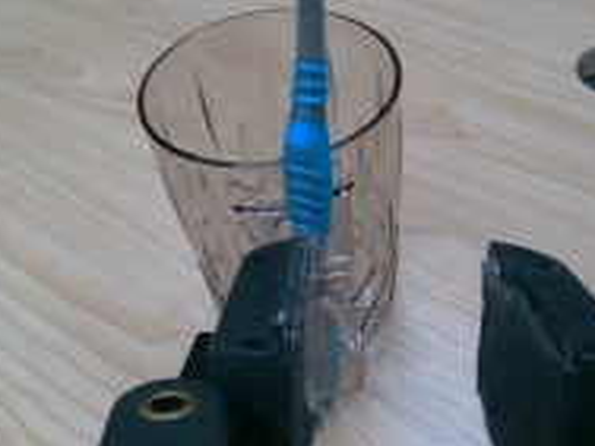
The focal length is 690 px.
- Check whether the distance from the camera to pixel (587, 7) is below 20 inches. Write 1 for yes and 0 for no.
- 1
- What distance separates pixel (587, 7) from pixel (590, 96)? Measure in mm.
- Roughly 85 millimeters
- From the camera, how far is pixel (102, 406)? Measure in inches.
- Roughly 9.9 inches
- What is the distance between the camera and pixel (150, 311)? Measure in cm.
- Roughly 28.0 centimeters
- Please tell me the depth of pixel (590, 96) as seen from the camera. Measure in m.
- Roughly 0.341 meters
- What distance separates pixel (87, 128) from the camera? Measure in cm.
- Roughly 37.1 centimeters
